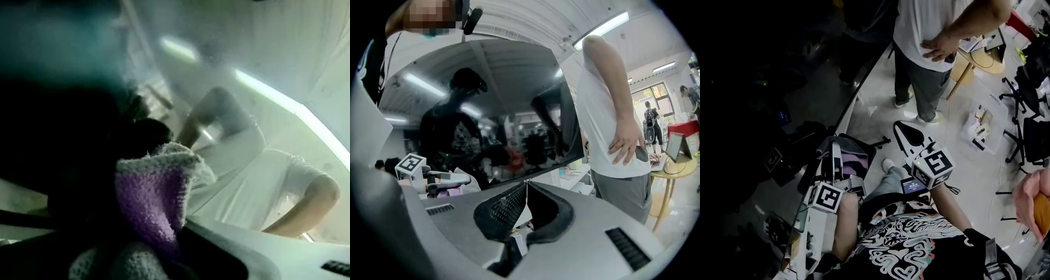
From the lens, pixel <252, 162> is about 61.5 centimeters away.
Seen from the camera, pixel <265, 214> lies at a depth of 53.4 centimeters.
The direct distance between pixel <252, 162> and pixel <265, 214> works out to 18.5 centimeters.
